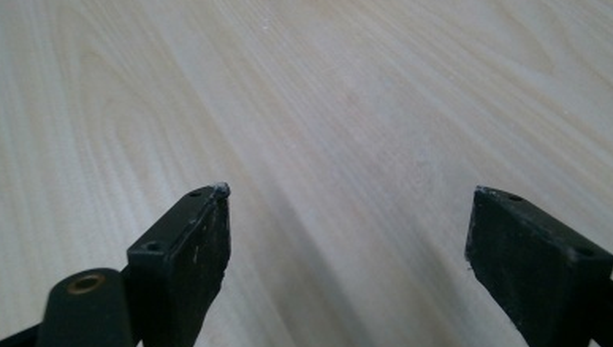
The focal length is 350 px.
Q1. which one closer to camera, the surface at <346, 159> or the surface at <475, 266>?
A1. the surface at <475, 266>

Q2. What's the depth of the surface at <198, 200> in this frame? Report lengths in cm.
A2. around 8.4cm

Q3. Estimate the camera's range to the surface at <175, 216>. Report lengths in cm.
A3. around 7.6cm

Q4. Not the pixel distance, the real one: how far is the surface at <556, 260> from the surface at <232, 181>? Report lengths in cm.
A4. around 11.1cm

Q5. The surface at <98, 213> is less than 20cm from camera, true? (Y/N)
A5. Y

